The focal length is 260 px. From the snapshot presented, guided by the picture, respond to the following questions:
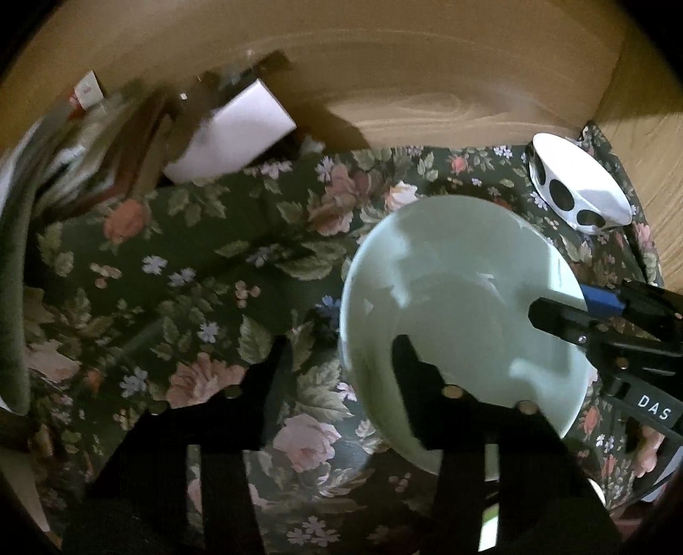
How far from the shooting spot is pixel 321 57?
138 mm

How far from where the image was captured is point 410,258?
0.135 metres

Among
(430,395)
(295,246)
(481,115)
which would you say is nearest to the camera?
(430,395)

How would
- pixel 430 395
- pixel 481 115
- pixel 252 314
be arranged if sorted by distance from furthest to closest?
pixel 481 115 → pixel 252 314 → pixel 430 395

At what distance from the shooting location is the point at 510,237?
0.130 m

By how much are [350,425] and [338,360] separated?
1.47 inches

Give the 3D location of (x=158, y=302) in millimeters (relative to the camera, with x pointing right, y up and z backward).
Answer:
(-101, -16, -119)

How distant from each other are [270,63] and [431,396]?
0.681 ft

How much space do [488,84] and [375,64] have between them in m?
0.118

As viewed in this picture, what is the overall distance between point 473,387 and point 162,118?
0.818 ft

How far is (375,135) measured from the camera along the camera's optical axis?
0.693 feet

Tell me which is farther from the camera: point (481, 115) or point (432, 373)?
point (481, 115)

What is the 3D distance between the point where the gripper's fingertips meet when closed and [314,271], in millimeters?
52

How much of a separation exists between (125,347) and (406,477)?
0.199 meters

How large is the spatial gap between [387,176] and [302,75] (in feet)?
0.336

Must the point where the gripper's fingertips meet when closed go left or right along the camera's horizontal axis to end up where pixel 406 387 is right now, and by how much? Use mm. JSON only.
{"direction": "right", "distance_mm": 21}

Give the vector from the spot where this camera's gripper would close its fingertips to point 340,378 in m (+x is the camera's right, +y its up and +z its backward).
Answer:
(0.000, -0.022, -0.005)

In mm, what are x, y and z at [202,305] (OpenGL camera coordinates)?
(-91, -20, -153)

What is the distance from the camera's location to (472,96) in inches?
7.23

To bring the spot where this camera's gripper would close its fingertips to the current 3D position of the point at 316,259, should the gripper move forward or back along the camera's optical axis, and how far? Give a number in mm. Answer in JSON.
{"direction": "forward", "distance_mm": 38}

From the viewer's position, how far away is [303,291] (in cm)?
15.8

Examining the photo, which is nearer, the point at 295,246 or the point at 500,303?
the point at 500,303

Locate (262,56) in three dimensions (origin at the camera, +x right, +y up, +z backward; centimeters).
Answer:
(-5.4, 14.9, -12.7)

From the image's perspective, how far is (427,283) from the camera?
0.482ft

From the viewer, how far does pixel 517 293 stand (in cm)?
13.3

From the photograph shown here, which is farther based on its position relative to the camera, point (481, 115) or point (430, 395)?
point (481, 115)

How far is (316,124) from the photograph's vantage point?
0.189 meters
